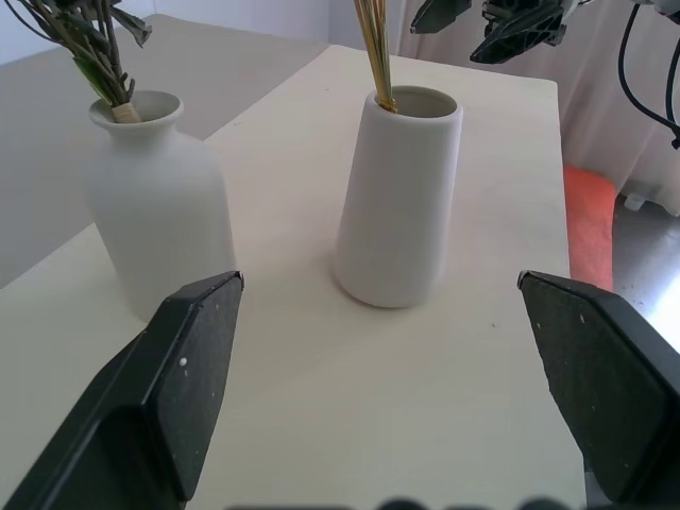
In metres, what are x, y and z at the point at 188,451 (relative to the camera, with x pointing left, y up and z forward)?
(0.025, -0.032, 0.068)

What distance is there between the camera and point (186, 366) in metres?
0.068

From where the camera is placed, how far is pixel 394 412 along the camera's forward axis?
0.243m

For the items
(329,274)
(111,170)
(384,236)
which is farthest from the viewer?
(329,274)

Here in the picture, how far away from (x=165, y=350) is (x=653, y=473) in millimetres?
76

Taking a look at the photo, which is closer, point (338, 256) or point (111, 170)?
point (111, 170)

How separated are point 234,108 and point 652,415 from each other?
563 millimetres

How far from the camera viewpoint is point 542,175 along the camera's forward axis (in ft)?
1.488

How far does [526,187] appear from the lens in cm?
43.3

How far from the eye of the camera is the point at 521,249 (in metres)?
0.355

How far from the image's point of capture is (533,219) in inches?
15.39

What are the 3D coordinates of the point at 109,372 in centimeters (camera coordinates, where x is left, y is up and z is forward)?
(3.4, -1.7, 6.2)

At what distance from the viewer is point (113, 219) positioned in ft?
0.717

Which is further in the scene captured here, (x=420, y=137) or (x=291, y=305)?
(x=291, y=305)

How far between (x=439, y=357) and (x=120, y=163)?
8.52 inches

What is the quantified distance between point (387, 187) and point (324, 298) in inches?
4.02

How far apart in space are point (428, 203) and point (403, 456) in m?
0.143

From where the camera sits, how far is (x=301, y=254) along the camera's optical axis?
13.26 inches

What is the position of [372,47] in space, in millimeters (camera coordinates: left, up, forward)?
(-16, 105, 209)

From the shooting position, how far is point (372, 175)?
242 mm

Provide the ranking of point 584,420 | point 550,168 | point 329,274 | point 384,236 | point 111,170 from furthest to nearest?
point 550,168
point 329,274
point 384,236
point 111,170
point 584,420

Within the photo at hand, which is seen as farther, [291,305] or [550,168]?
[550,168]
